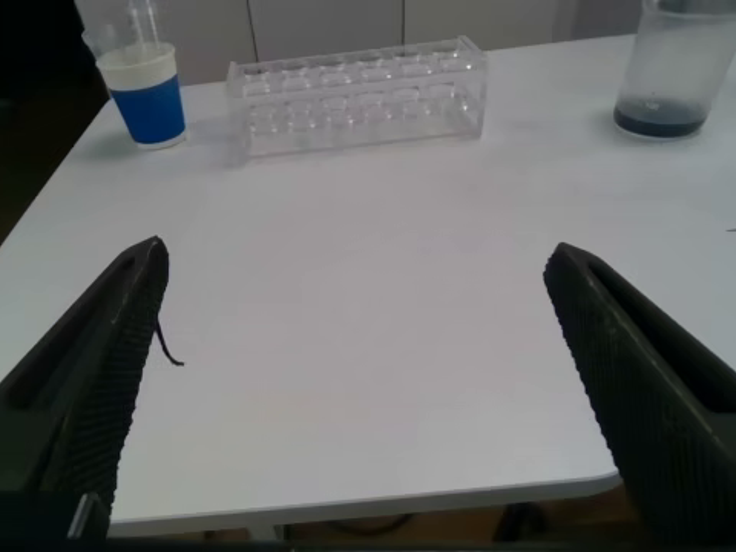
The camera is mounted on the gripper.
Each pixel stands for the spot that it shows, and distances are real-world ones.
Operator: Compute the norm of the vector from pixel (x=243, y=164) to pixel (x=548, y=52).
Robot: My estimate is 428 mm.
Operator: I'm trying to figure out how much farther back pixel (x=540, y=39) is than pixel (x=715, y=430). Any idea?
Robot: Depth difference is 1072 mm.
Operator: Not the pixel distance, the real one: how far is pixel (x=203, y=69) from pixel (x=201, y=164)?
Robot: Estimated: 910 mm.
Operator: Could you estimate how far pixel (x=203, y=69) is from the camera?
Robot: Maybe 1236 mm.
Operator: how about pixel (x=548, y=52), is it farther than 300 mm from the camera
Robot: yes
